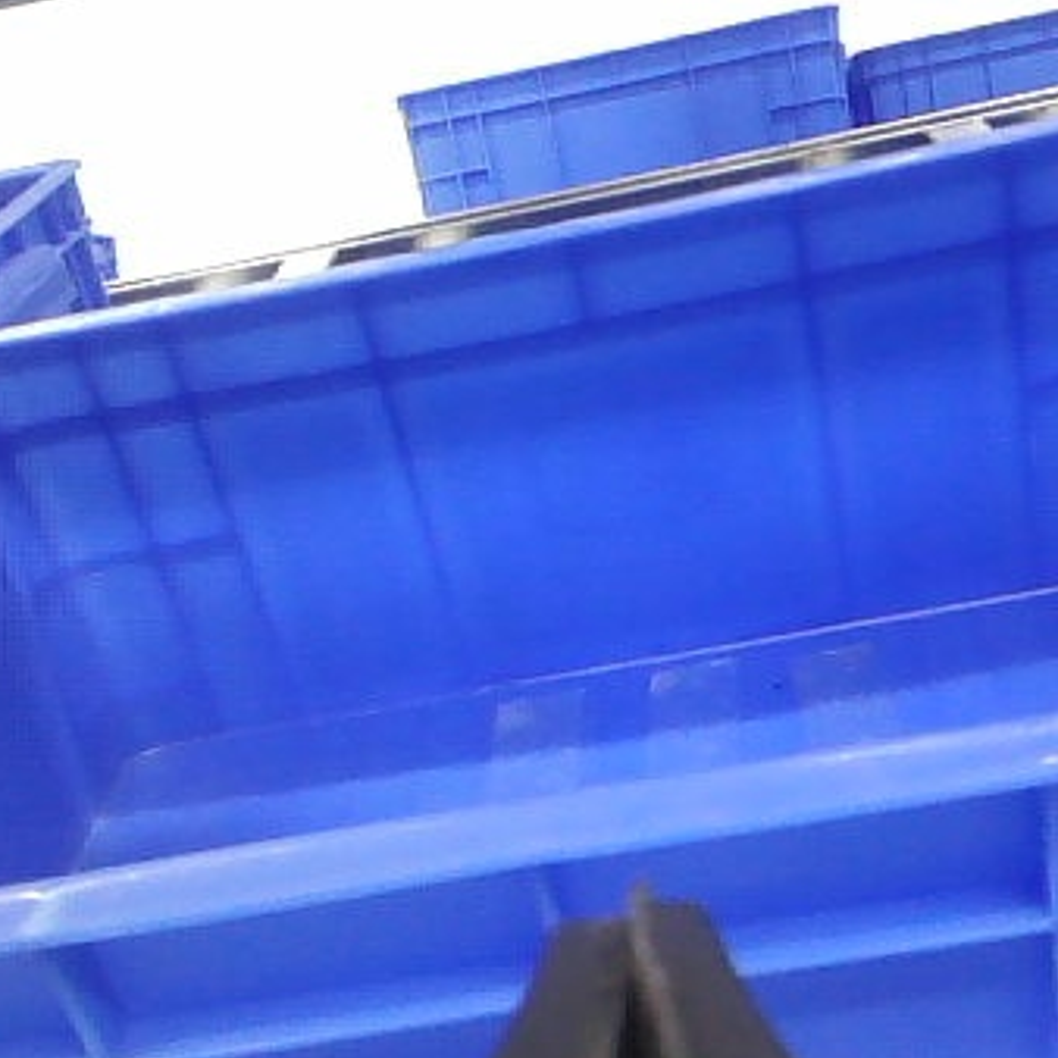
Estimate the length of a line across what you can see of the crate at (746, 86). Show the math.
Actual size ≈ 38.0 cm
Opposite edges: (415, 157), (843, 65)
Size in the image = sqrt((843 - 415)^2 + (157 - 65)^2) = 438 px
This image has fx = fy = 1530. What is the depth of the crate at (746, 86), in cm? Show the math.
Distance from the camera = focal length * actual size / size in the image = 1530 * 38.0 / 438 = 132.7 cm
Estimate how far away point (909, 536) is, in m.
0.507
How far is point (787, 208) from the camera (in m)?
0.460
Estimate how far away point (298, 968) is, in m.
0.214
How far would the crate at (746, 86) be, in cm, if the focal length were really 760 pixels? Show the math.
Distance from the camera = focal length * actual size / size in the image = 760 * 38.0 / 438 = 65.9 cm
